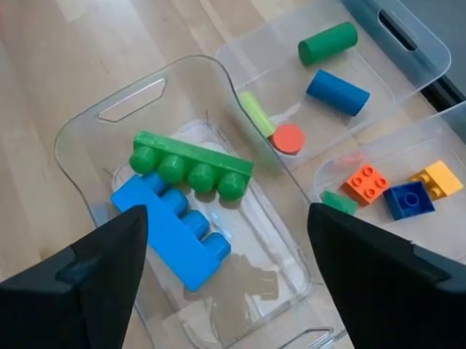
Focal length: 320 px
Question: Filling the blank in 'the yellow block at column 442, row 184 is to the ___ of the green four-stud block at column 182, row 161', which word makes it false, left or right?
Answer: left

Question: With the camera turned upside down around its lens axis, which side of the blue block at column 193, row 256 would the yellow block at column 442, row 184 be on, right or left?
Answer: left

